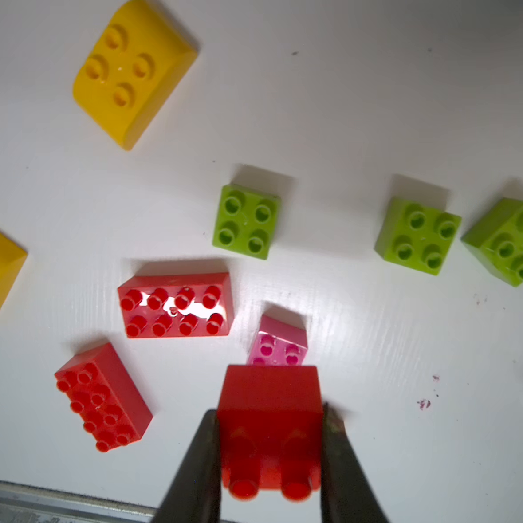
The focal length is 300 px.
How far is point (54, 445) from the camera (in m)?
0.227
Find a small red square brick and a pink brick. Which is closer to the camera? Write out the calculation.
Small red square brick: pixel (270, 391), depth: about 9.1 cm
Pink brick: pixel (280, 343), depth: about 17.8 cm
Compare the depths: 9.1 < 17.8
Closer to the camera: small red square brick
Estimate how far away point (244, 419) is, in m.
0.084
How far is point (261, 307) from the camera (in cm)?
19.3
